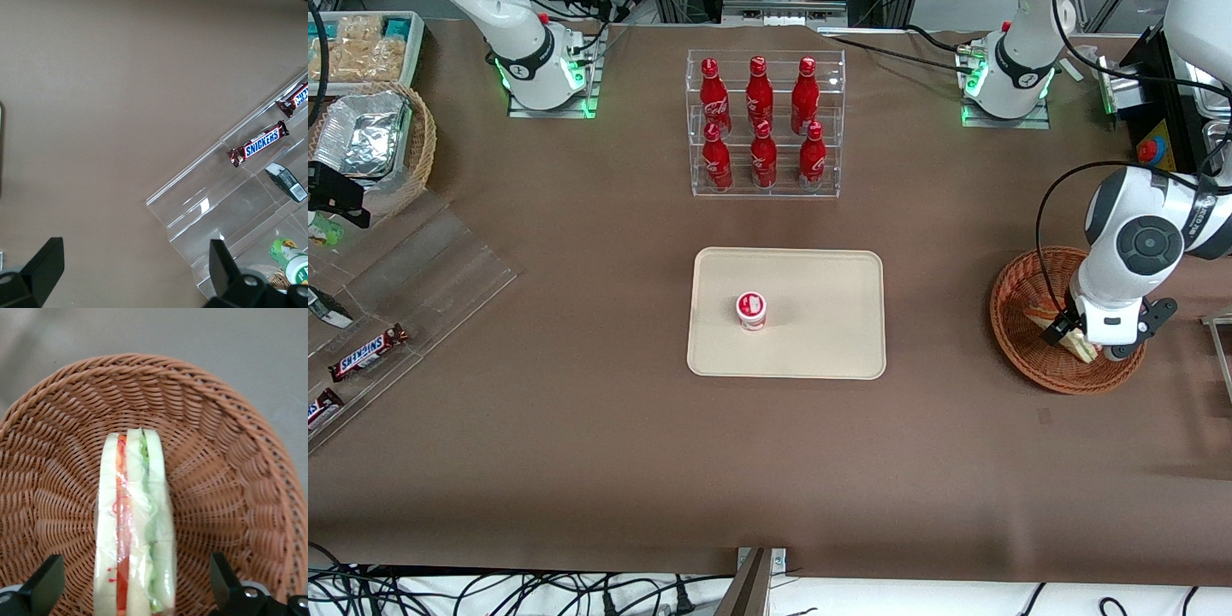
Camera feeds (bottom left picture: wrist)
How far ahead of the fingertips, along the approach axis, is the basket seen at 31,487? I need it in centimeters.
Around 10.9 cm to go.
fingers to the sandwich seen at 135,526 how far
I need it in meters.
0.017 m away.
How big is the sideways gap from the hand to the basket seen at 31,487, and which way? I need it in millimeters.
Probably 120 mm left.
